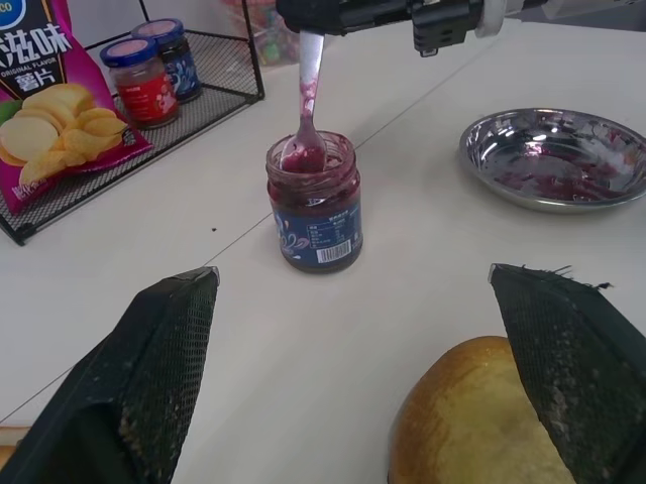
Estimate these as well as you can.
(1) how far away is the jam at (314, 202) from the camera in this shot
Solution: 23.6cm
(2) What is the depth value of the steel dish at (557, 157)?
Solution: 33.4cm
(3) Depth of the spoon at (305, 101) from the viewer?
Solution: 23.1cm
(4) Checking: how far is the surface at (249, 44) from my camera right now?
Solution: 44.6cm
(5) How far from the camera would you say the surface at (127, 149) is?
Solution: 41.5cm
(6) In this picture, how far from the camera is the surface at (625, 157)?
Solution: 30.6cm
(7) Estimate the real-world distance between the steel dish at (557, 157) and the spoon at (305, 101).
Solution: 23.2cm
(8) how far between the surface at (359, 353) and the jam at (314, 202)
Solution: 9.2cm
